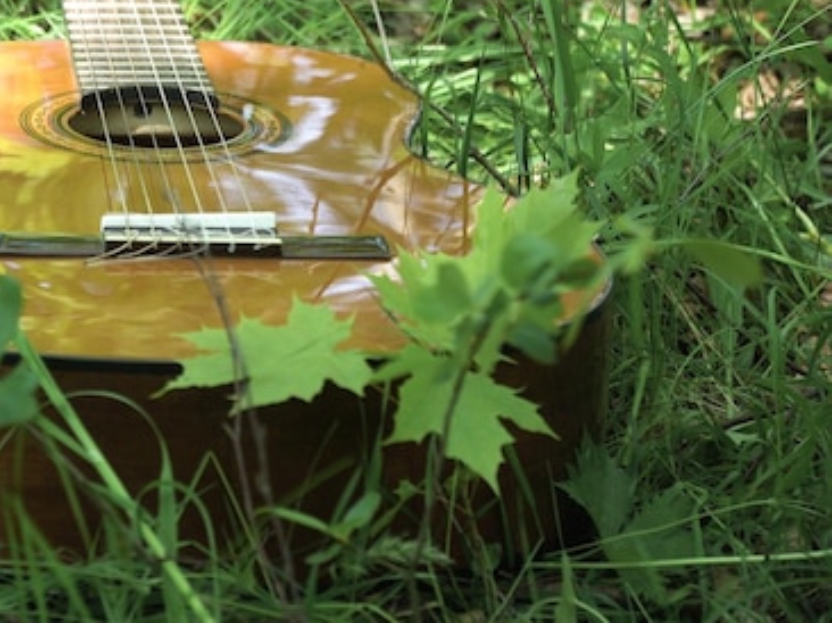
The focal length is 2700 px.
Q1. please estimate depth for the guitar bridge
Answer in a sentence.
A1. Looking through the camera, the guitar bridge is about 121cm away.

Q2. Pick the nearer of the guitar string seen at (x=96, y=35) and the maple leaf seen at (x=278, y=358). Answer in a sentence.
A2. Between the guitar string seen at (x=96, y=35) and the maple leaf seen at (x=278, y=358), the one closer to the camera is the maple leaf.

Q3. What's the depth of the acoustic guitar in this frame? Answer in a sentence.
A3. Looking through the camera, the acoustic guitar is about 120cm away.

